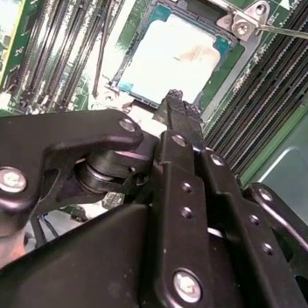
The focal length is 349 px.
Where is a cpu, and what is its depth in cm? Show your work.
Location: (171, 61)
Endpoints: (151, 102), (193, 25)
Apparent span = sqrt((193 - 151)^2 + (102 - 25)^2) = 88 px
Real span: about 4.9 cm
Depth = focal length * real span / apparent span = 349 * 4.9 / 88 = 19.4 cm
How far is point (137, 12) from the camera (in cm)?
18.4
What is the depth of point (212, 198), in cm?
10.6
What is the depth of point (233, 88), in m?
0.207
